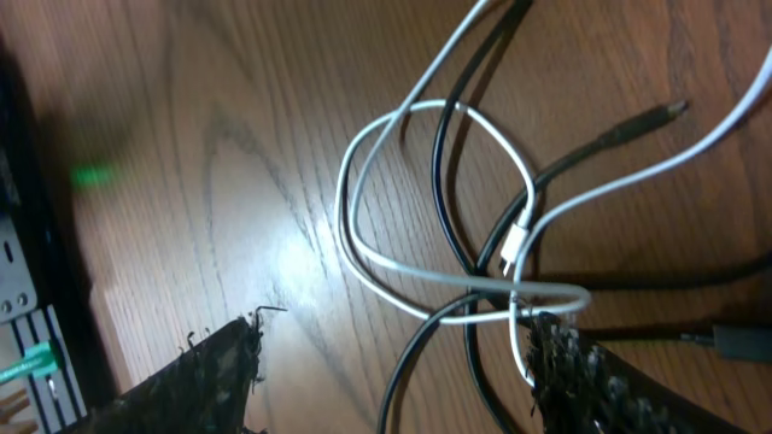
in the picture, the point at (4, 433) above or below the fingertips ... below
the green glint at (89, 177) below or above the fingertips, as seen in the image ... above
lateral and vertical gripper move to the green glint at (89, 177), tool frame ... left by 21.5 cm; down by 2.2 cm
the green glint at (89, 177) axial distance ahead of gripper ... 19.6 cm
